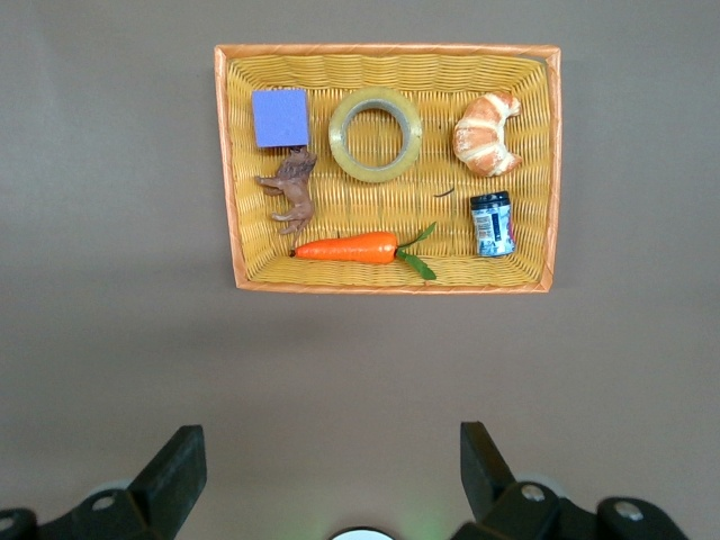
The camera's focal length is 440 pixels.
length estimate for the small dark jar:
7.8 cm.
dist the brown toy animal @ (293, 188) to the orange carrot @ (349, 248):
10.2 cm.
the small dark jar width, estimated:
4.7 cm.
